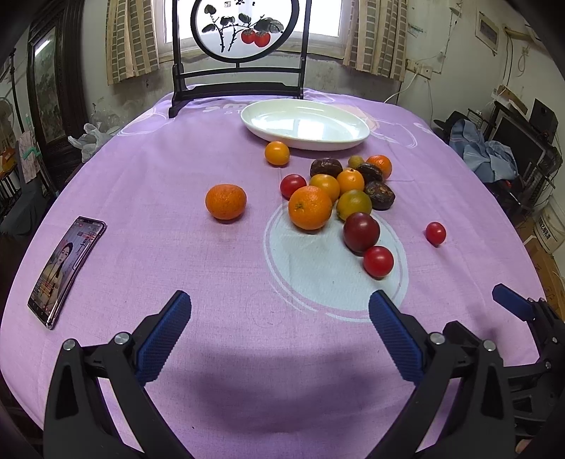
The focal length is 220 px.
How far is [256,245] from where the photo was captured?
0.708ft

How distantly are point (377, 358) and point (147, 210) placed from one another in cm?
29.8

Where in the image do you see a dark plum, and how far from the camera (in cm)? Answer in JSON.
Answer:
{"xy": [360, 231], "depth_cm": 19.7}

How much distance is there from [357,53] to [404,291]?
1.031 meters

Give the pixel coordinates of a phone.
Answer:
[65,270]

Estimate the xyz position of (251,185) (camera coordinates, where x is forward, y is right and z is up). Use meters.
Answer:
(0.276, -0.036, 0.060)

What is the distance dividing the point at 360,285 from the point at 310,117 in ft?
1.326

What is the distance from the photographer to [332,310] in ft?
0.569

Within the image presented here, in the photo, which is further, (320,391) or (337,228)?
(337,228)

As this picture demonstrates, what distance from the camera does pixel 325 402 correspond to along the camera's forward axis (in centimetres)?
12.3

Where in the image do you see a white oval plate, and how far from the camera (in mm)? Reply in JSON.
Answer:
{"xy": [305, 123], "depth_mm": 420}

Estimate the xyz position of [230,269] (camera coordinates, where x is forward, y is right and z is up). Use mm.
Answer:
(196, -46, -35)

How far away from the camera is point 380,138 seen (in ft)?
1.330

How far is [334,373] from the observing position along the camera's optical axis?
0.454ft

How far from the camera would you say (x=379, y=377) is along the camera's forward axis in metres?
0.133

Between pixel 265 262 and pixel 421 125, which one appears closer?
pixel 265 262

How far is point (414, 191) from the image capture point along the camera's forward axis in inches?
11.72

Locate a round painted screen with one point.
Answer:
(244, 28)

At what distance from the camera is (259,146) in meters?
0.347

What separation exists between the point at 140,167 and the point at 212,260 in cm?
23.5

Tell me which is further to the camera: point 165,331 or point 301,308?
point 301,308
